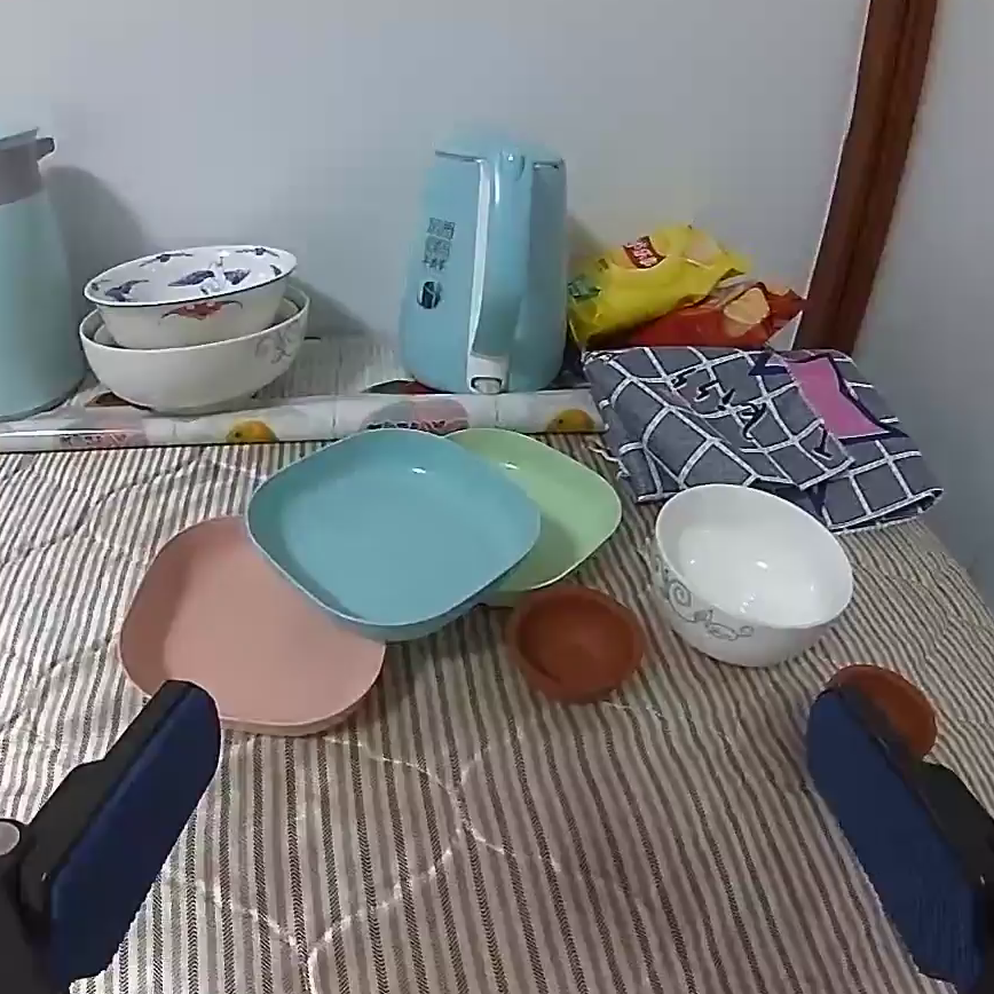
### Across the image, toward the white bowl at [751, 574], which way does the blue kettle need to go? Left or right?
Right.

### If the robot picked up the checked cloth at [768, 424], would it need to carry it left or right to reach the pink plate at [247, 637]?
Left.

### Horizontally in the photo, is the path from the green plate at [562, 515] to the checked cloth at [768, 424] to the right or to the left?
Right.

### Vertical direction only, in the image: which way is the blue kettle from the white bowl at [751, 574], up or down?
Up.

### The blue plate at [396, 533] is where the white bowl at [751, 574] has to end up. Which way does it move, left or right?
Left.

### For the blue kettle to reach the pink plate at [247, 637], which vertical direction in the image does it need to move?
Down.

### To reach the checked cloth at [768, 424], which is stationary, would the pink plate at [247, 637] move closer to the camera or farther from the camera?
Farther.

